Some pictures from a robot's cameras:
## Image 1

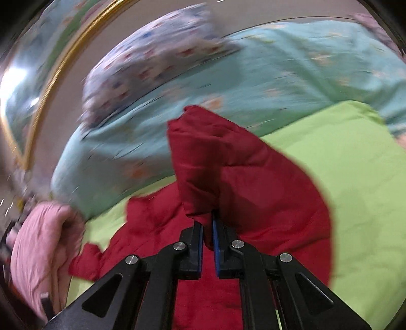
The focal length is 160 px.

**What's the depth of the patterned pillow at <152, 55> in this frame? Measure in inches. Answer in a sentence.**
The patterned pillow at <152, 55> has a depth from the camera of 12.5 inches.

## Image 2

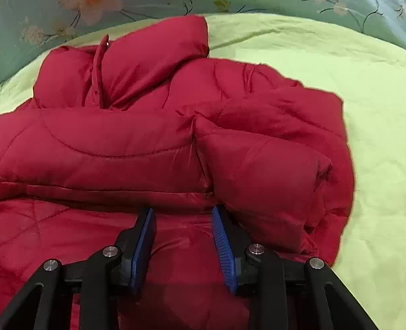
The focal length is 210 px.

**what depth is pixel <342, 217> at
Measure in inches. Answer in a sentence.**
From the viewpoint of this photo, pixel <342, 217> is 4.0 inches away.

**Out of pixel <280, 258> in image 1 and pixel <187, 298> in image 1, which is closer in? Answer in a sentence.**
Checking pixel <280, 258> in image 1 against pixel <187, 298> in image 1, the one with less depth is pixel <280, 258> in image 1.

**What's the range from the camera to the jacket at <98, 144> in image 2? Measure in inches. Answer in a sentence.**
The range from the camera to the jacket at <98, 144> in image 2 is 4.0 inches.

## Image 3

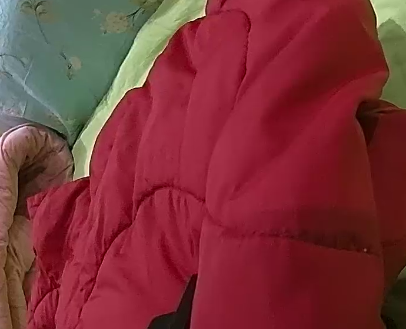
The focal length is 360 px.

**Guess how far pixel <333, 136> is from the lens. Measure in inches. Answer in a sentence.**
Relative to the camera, pixel <333, 136> sits at a depth of 3.3 inches.

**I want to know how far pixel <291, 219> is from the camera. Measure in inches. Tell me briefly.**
The photo places pixel <291, 219> at a depth of 3.0 inches.

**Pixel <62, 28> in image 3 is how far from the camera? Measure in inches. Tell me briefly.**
The depth of pixel <62, 28> in image 3 is 23.7 inches.

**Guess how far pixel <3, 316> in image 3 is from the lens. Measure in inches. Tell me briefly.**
Pixel <3, 316> in image 3 sits 25.2 inches from the camera.

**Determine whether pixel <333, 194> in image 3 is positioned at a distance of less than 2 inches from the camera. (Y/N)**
N.

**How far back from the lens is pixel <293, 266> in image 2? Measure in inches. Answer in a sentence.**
The camera sees pixel <293, 266> in image 2 at a depth of 2.8 inches.

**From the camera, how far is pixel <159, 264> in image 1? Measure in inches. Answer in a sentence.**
The distance from the camera to pixel <159, 264> in image 1 is 2.5 inches.

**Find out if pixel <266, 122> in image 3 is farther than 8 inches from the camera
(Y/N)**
N.

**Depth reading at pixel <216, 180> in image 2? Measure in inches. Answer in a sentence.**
Pixel <216, 180> in image 2 lies at roughly 4.0 inches from the camera.

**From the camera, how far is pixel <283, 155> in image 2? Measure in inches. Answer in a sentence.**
The camera sees pixel <283, 155> in image 2 at a depth of 3.5 inches.

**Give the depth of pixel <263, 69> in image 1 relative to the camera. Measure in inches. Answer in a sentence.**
Measured from the camera, pixel <263, 69> in image 1 is 13.8 inches away.

